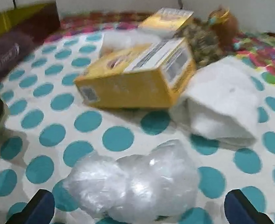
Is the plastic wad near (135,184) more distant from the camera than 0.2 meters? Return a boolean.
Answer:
false
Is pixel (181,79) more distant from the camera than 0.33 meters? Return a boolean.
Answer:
false
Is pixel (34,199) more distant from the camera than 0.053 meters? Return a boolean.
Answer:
true
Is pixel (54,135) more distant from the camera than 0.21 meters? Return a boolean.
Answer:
false
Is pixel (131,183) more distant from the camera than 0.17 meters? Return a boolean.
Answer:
false
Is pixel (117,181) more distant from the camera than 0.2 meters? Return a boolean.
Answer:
false
